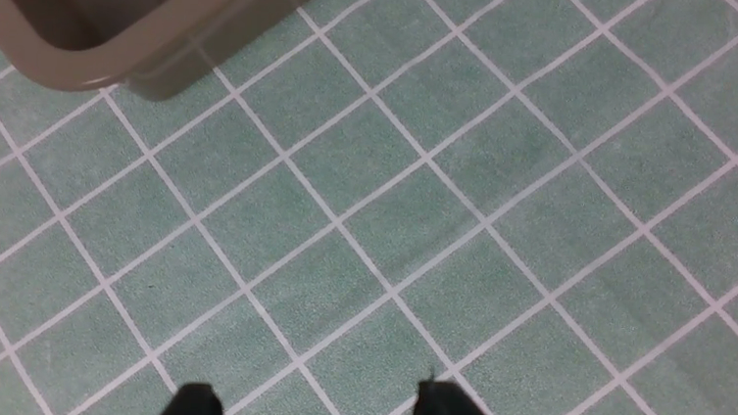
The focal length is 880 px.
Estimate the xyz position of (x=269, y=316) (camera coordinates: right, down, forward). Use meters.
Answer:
(-0.042, 0.046, 0.366)

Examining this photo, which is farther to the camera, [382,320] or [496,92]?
[496,92]

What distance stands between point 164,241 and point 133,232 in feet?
0.048

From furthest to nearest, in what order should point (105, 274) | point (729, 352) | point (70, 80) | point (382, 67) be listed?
point (382, 67)
point (105, 274)
point (729, 352)
point (70, 80)

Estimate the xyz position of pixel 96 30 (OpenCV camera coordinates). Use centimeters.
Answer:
(-12.9, -8.4, 41.2)

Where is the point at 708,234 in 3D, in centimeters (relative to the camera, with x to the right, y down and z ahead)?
(13.5, 1.1, 36.7)

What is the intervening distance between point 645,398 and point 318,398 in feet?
0.412

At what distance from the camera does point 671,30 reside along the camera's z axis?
398mm

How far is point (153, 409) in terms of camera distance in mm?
356

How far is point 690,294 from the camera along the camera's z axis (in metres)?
0.360

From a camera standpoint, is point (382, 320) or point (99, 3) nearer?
point (382, 320)

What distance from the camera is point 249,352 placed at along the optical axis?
0.361m

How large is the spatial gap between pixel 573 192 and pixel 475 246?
0.153 ft

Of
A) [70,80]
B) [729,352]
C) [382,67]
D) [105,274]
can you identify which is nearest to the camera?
[70,80]

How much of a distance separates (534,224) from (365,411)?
10.4cm

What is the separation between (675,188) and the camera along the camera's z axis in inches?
14.74

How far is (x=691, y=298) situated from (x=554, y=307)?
0.172ft

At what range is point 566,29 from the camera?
40.1cm

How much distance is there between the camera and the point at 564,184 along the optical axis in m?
0.377

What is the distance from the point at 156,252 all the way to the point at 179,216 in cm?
1.9

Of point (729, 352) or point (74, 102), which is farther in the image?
point (74, 102)

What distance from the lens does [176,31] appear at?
311 mm

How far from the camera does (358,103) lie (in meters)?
0.395
